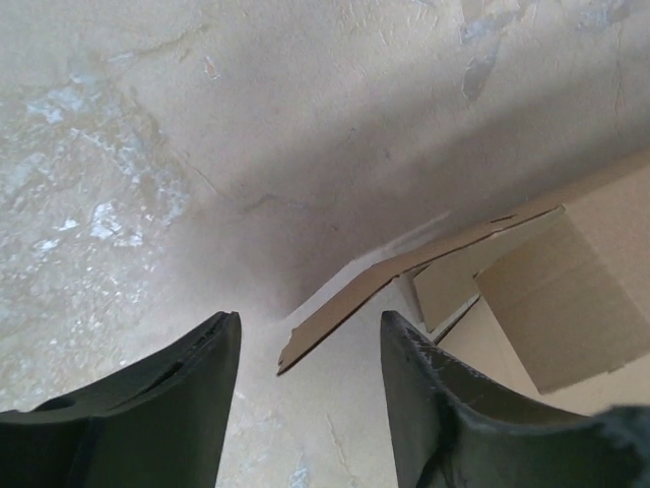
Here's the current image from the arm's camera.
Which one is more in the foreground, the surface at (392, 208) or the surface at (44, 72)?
The surface at (44, 72).
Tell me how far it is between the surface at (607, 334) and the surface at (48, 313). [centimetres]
22.2 cm.
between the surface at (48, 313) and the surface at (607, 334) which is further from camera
The surface at (48, 313).
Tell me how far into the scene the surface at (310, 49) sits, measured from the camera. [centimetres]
20.3 cm.
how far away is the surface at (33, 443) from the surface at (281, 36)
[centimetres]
19.2 cm.
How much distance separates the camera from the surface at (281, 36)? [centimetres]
19.9 cm.
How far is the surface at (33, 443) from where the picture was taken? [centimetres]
4.6 cm.
